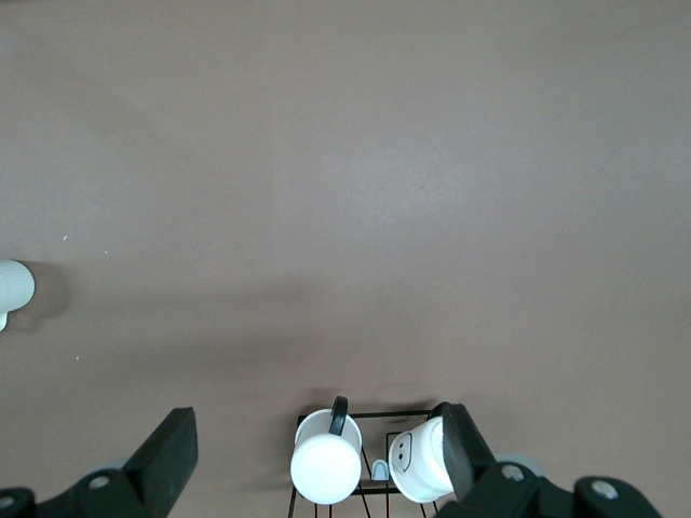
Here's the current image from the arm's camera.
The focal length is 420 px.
In image space, the end effector points at the cup seen at (325, 464) after moving down.
The along-axis distance from the fingertips to the cup seen at (325, 464) works out to 30.8 cm.
